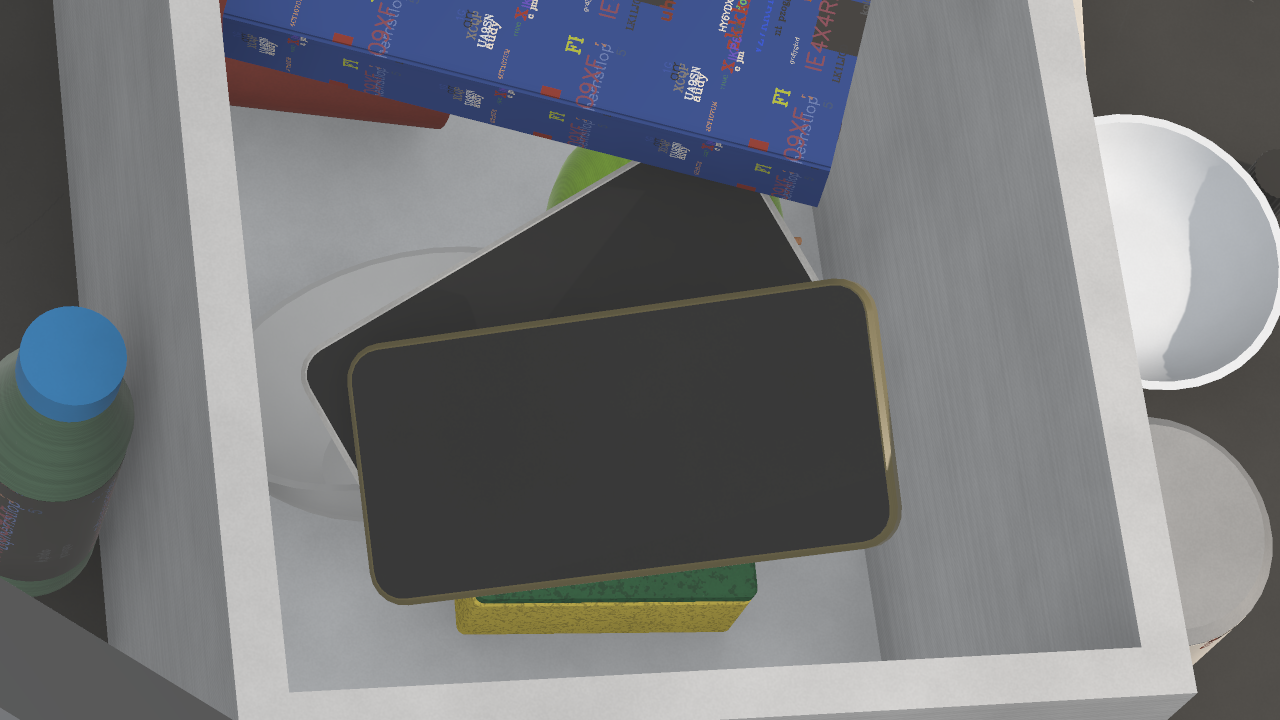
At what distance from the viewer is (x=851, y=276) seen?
139.3 centimetres

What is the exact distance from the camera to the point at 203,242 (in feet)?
3.736

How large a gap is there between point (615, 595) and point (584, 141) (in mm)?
159

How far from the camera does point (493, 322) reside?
125.0 cm

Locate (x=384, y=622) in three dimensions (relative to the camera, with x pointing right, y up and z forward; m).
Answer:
(-0.080, -0.082, 1.342)

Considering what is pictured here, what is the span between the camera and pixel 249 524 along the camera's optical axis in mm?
1112

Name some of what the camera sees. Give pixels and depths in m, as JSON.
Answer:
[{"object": "bottle", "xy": [60, 445], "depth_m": 1.219}]

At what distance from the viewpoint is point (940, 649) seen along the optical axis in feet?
4.327

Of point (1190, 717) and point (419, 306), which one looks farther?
point (1190, 717)

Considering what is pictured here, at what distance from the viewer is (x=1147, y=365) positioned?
56.38 inches

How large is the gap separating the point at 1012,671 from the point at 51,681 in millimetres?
453

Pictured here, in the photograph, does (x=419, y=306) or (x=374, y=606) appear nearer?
(x=419, y=306)

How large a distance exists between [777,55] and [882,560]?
0.692 feet

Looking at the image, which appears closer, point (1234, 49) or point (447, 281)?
point (447, 281)

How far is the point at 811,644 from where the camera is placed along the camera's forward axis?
137.2 centimetres

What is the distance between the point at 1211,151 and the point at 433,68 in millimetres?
343

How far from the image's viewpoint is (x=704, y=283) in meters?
1.247

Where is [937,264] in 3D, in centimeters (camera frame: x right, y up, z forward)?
(9.1, 2.9, 131.0)
